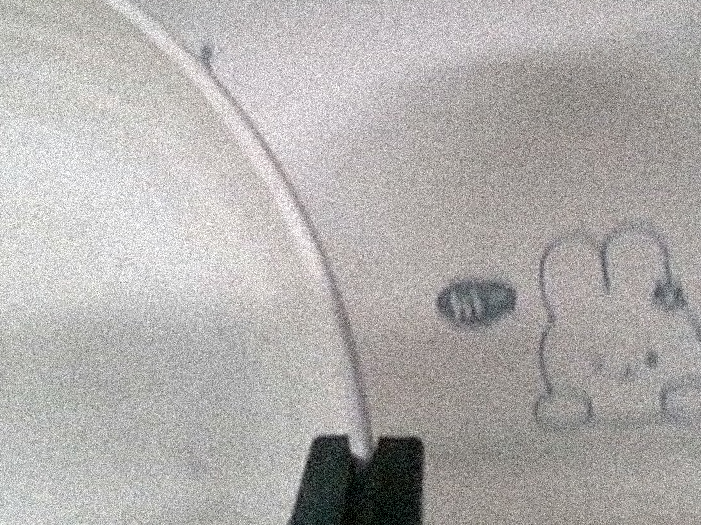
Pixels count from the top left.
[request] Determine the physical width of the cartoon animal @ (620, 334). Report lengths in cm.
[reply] Just about 4.7 centimetres.
